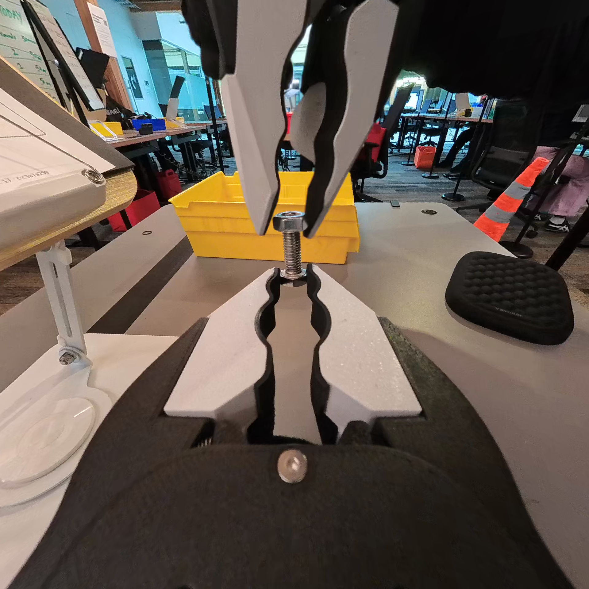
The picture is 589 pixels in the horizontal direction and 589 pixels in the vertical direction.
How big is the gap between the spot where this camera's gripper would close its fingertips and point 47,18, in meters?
1.566

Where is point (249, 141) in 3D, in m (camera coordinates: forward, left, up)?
(0.103, 0.019, 0.063)

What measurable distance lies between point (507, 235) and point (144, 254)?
2.680 meters

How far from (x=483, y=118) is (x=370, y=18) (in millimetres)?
3998

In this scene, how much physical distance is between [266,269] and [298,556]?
38.0 cm

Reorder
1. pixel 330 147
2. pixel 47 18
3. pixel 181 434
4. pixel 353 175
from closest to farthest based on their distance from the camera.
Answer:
pixel 181 434 → pixel 330 147 → pixel 47 18 → pixel 353 175

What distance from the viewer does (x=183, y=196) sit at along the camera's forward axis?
40.7cm

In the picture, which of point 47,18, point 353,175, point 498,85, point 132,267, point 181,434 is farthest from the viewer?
point 353,175

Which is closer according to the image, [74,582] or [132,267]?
[74,582]

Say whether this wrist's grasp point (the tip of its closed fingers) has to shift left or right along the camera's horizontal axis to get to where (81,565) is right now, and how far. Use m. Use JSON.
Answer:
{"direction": "left", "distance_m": 0.033}

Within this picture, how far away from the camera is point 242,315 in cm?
9.5

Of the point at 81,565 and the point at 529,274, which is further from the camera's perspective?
the point at 529,274

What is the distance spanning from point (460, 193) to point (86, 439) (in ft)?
12.987

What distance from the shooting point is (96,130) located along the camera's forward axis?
2.013 meters

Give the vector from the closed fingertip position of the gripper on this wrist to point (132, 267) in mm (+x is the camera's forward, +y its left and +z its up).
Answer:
(267, 274, 30)

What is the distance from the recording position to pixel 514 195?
1.176 m

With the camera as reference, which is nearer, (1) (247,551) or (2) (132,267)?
(1) (247,551)

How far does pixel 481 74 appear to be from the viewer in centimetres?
19.6

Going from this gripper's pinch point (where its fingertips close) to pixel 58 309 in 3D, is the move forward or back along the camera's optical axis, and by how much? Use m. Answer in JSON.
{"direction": "forward", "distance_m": 0.057}

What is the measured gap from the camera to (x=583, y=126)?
4.787 ft

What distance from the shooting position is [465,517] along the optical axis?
4.3 centimetres

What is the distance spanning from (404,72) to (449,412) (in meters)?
6.927

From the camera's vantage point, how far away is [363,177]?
224.2 cm

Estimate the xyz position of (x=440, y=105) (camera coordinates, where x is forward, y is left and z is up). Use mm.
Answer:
(4772, -2811, 3652)

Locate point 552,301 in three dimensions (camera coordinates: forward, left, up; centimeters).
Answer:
(29.4, -30.8, -0.9)

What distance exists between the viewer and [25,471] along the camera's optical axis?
0.572 feet

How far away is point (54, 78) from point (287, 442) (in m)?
1.409
